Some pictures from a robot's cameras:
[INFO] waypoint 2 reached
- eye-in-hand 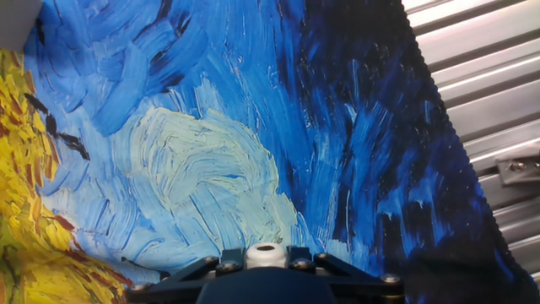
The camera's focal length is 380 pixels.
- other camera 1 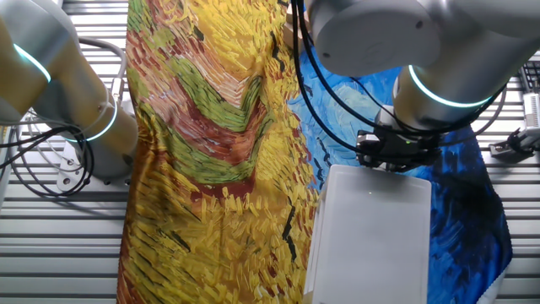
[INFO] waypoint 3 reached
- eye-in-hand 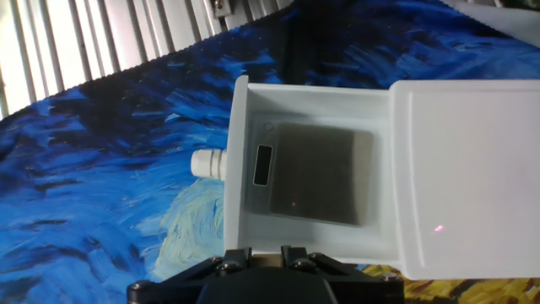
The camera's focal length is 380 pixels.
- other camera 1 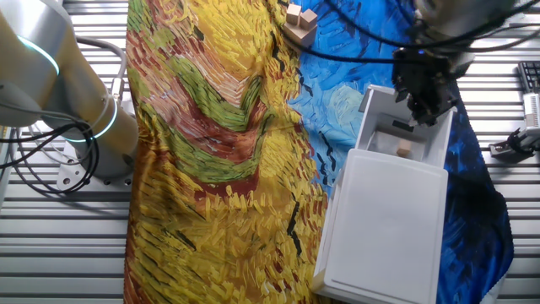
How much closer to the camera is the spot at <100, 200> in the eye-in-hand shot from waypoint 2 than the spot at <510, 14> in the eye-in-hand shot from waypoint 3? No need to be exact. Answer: 128 millimetres.
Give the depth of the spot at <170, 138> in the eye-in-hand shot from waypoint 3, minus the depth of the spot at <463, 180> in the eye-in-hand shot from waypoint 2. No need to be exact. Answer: 122 millimetres.
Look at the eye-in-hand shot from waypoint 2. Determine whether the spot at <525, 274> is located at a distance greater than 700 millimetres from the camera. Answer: No.
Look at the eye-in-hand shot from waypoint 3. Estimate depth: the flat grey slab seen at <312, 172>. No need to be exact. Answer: Approximately 402 millimetres.
